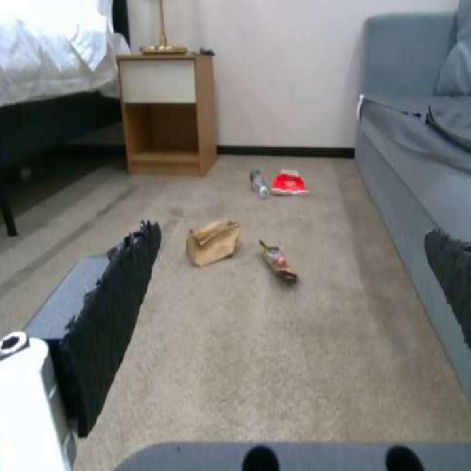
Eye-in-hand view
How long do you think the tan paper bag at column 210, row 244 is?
about 0.17 meters
